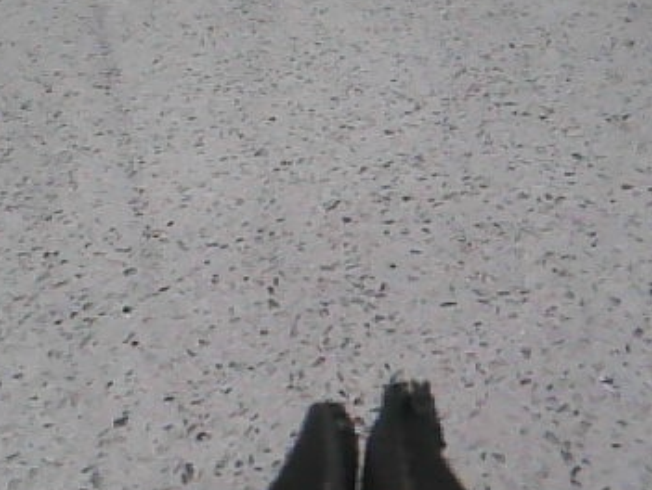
**Could you estimate how far pixel 17,95 is from the camera?
[1] 29.8 cm [2] 6.3 cm [3] 13.7 cm**
1

**Can you estimate how far pixel 26,264 is from pixel 123,173?
[1] 0.9 cm [2] 2.0 cm [3] 4.1 cm**
3

**distance camera pixel 123,173
[1] 25.4 cm [2] 14.2 cm**
1

**Work out how far pixel 158,195 is from the camera's viewpoint.
[1] 6.6 cm [2] 15.8 cm [3] 10.2 cm [4] 24.3 cm**
4

